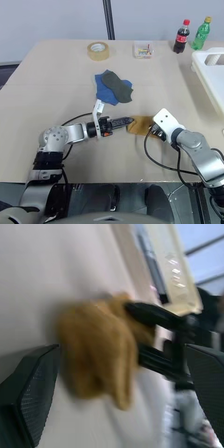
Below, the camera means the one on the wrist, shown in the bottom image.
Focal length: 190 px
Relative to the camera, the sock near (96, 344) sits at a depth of 10.7 cm.
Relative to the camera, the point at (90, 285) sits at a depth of 18.6 cm.
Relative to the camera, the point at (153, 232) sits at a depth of 33.7 cm.
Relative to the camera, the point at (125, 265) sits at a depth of 35.1 cm.
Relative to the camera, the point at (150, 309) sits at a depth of 21.1 cm.
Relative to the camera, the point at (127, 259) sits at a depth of 37.8 cm.
